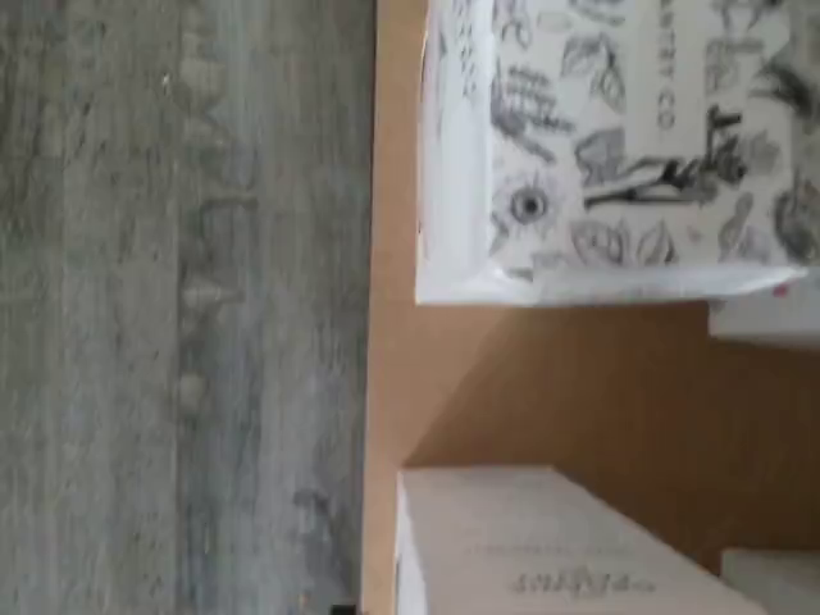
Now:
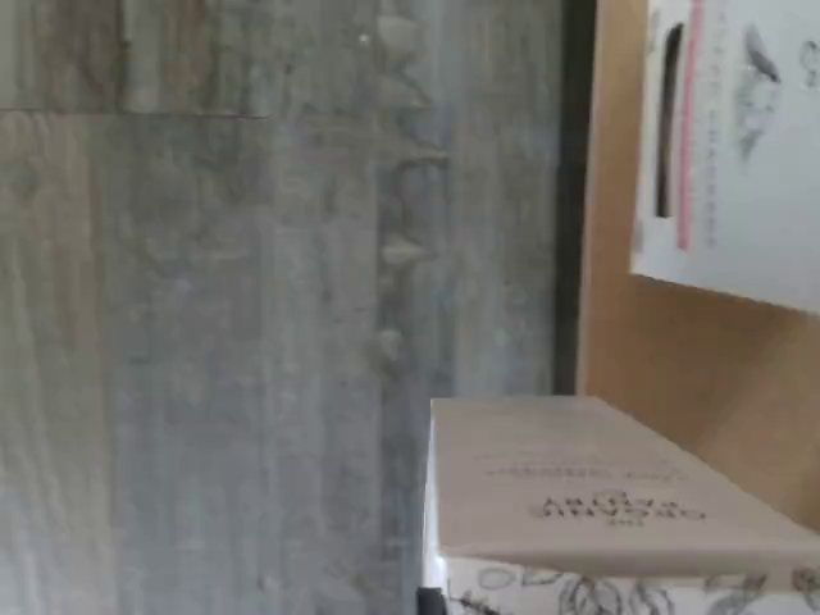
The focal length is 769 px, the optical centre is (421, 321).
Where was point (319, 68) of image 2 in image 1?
[118, 107]
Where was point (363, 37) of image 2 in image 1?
[165, 78]
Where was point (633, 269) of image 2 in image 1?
[416, 298]
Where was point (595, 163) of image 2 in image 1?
[375, 190]
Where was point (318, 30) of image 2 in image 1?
[118, 70]
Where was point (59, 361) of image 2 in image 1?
out of view
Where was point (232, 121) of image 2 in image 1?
[23, 160]
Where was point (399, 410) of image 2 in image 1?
[199, 466]
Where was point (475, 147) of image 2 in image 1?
[283, 189]
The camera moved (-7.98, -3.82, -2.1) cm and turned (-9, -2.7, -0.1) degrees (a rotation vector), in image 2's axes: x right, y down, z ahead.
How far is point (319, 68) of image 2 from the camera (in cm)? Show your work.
In image 1: (118, 107)
Lens distortion: small
Without the rotation = (118, 107) rotated by (9, 2.7, 0.1) degrees = (143, -26)
Parallax in x = 143 - 319 = -176 px
Pixels from centre = 143 - 421 = -278 px
Depth = (focal length · move right - pixels from centre · move ahead) / parallax = (769 · (-7.98) - (-278) · (-2.1)) / (-176) = (-6136.62 - 583.8) / (-176) = -6720.42 / (-176) = 38.2 cm
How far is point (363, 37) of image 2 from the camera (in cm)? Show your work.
In image 1: (165, 78)
Lens distortion: small
Without the rotation = (165, 78) rotated by (9, 2.7, 0.1) degrees = (190, -59)
Parallax in x = 190 - 363 = -173 px
Pixels from centre = 190 - 421 = -231 px
Depth = (focal length · move right - pixels from centre · move ahead) / parallax = (769 · (-7.98) - (-231) · (-2.1)) / (-173) = (-6136.62 - 485.1) / (-173) = -6621.72 / (-173) = 38.3 cm
